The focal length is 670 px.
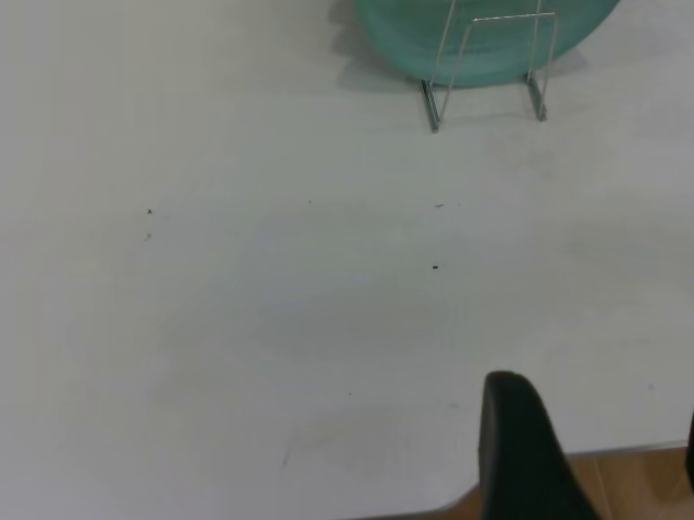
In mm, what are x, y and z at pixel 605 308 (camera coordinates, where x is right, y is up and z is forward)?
(154, -29, 403)

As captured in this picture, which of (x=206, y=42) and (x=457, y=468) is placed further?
(x=206, y=42)

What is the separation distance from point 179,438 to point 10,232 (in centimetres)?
18.3

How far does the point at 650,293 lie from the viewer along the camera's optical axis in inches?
16.10

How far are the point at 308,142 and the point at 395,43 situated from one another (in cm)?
8.8

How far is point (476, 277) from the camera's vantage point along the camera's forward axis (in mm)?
414

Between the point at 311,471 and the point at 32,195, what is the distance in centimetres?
26.1

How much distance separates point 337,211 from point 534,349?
15.1 cm

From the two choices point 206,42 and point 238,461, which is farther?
point 206,42

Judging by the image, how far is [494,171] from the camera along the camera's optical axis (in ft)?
1.486

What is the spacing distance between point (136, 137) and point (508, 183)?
257mm

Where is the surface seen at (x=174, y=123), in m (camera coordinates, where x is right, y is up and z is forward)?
(-0.121, 0.096, 0.477)

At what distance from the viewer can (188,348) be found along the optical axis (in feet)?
1.299

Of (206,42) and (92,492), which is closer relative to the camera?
(92,492)

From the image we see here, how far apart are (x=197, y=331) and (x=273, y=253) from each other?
6.8 cm

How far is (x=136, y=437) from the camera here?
14.59 inches

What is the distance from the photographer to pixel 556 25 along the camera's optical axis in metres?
0.445

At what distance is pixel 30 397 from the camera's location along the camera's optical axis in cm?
38.4

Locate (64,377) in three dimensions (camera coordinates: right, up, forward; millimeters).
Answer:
(-162, -68, 389)

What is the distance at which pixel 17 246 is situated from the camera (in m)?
0.433

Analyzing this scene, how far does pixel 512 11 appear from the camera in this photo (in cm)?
43.2
